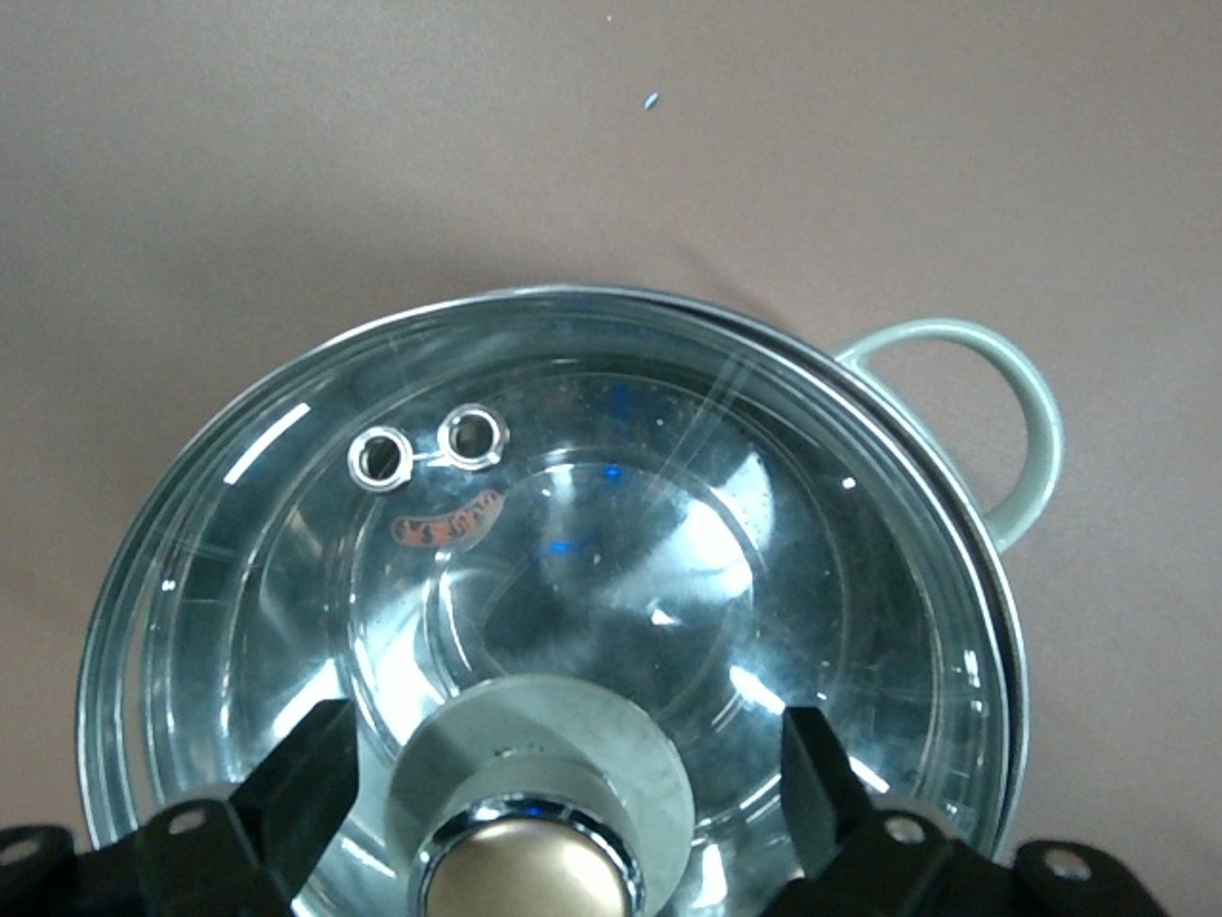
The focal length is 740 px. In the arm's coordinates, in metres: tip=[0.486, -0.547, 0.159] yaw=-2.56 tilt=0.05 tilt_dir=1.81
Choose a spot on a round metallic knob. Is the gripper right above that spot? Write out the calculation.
Round metallic knob: pixel (524, 868)
Spot straight below the gripper: (570, 746)
Error right in the picture ≈ -0.006 m
Error up in the picture ≈ -0.005 m
Picture right, in the arm's axes = (cos(yaw), sin(yaw)) = (cos(-2.56), sin(-2.56)) = (-0.836, -0.549)
Picture up, in the arm's axes = (-sin(yaw), cos(yaw)) = (0.549, -0.836)
Move = error right · picture right + error up · picture up = -0.006 · (-0.836, -0.549) + (-0.005) · (0.549, -0.836) = (0.002, 0.007) m
Target = tip + move = (0.486, -0.547) + (0.002, 0.007) = (0.488, -0.540) m
Distance to move = √(0.002² + 0.007²) = 0.007 m
Lined up (within 0.02 m)? 0.007 < 0.02, so yes
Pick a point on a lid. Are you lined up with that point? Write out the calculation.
Lid: pixel (541, 438)
Spot straight below the gripper: (570, 746)
Error right in the picture ≈ -0.013 m
Error up in the picture ≈ 0.061 m
Picture right, in the arm's axes = (cos(yaw), sin(yaw)) = (cos(-2.56), sin(-2.56)) = (-0.836, -0.549)
Picture up, in the arm's axes = (-sin(yaw), cos(yaw)) = (0.549, -0.836)
Move = error right · picture right + error up · picture up = -0.013 · (-0.836, -0.549) + 0.061 · (0.549, -0.836) = (0.044, -0.044) m
Target = tip + move = (0.486, -0.547) + (0.044, -0.044) = (0.530, -0.591) m
Distance to move = √(0.044² + (-0.044)²) = 0.062 m
Lined up (within 0.02 m)? 0.062 ≥ 0.02, so no
